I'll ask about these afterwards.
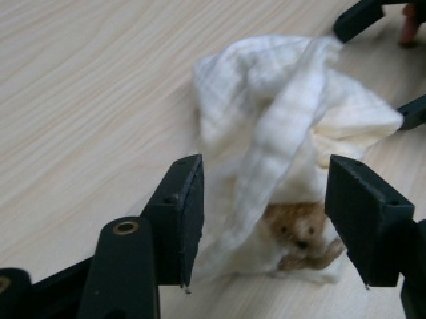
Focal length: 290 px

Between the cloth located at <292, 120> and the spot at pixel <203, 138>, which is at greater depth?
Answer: spot at pixel <203, 138>
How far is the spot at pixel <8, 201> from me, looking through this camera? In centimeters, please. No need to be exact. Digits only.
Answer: 17
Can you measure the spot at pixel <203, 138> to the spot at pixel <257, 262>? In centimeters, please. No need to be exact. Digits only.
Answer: 8
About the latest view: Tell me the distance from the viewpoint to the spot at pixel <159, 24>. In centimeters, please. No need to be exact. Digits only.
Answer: 24
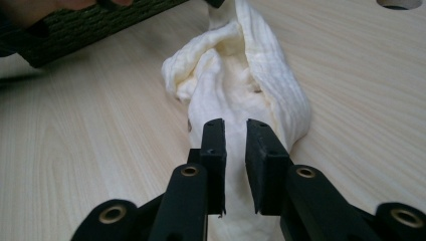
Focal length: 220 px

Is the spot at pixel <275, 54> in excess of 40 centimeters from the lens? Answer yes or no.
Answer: No.
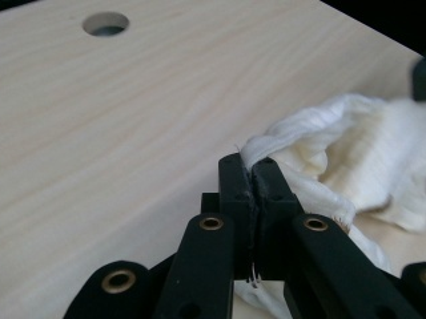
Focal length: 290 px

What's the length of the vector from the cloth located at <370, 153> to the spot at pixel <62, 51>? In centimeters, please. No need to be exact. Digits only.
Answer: 29
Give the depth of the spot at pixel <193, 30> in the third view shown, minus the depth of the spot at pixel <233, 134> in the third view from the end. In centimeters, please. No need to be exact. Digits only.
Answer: 16
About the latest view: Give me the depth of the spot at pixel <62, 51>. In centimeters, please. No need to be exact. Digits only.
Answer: 29
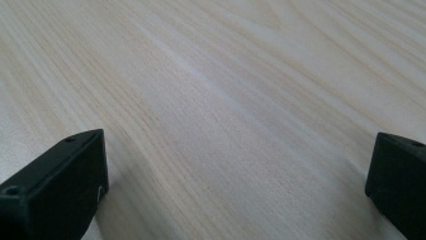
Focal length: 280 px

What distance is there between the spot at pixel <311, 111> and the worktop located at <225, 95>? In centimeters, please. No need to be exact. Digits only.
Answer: 4
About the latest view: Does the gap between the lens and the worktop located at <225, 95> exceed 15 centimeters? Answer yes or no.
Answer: No.
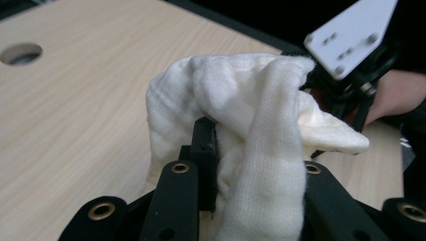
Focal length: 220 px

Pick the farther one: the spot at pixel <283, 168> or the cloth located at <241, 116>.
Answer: cloth located at <241, 116>
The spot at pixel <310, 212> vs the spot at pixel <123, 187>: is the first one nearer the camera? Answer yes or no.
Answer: Yes.
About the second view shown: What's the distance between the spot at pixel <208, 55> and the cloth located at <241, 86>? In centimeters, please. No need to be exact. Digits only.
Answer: 4
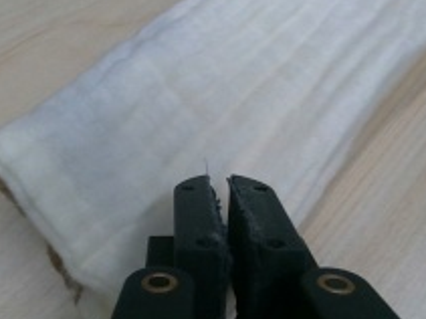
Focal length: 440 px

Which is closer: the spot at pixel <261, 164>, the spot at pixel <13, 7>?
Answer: spot at pixel <261, 164>
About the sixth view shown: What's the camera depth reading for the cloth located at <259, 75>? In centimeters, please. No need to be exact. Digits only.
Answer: 14
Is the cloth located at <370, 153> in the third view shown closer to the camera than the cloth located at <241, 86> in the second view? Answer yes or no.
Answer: Yes.
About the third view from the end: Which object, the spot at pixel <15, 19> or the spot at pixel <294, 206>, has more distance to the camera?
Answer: spot at pixel <15, 19>
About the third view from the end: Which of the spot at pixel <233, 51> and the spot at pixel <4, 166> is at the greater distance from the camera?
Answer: spot at pixel <233, 51>
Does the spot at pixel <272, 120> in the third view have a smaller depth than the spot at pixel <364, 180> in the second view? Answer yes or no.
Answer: No.
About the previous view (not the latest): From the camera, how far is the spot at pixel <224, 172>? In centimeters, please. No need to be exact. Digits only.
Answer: 8
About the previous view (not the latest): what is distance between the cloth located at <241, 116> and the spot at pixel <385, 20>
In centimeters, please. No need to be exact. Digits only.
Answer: 17
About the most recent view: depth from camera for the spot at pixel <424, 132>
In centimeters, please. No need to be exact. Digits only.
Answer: 14
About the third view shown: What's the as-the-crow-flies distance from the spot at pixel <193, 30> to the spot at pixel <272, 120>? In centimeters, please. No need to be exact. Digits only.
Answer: 15
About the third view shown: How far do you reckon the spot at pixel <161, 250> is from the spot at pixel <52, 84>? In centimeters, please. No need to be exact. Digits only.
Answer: 19
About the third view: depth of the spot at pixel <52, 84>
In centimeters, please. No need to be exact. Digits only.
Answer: 26
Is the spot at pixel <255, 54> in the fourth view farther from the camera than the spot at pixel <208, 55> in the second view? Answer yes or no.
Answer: No.
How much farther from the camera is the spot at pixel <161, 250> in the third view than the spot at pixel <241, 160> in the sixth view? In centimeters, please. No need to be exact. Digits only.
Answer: 7
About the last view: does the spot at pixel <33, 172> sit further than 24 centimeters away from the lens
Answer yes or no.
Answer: No.
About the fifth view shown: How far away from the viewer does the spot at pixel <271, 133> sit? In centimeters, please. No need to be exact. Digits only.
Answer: 7
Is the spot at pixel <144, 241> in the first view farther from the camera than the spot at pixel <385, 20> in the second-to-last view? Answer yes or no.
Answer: No.
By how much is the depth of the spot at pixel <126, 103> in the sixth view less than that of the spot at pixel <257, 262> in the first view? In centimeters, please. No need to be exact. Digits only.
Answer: 2
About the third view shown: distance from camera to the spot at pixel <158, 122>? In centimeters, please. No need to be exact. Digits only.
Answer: 25
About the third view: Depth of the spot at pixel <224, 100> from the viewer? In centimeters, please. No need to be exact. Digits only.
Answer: 27
